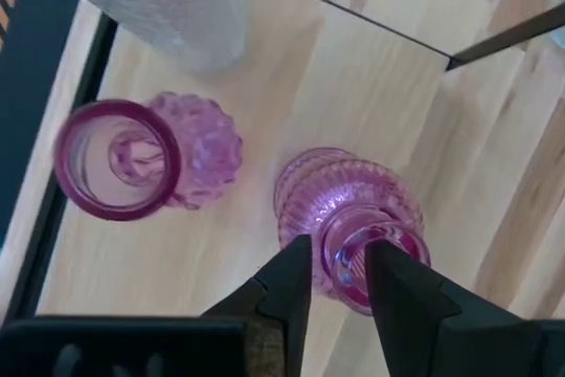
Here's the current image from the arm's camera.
**Give me the in-plane correction for aiming the gripper at the small pink ribbed vase at pixel (343, 202). Report lengths in mm. Number only. Use signs: + is right and down.**
(1, -11)

**After a 30 mm push forward along its pointing axis, is the end effector still shy of the small pink ribbed vase at pixel (343, 202)? Write 1 for yes and 0 for no.**
0

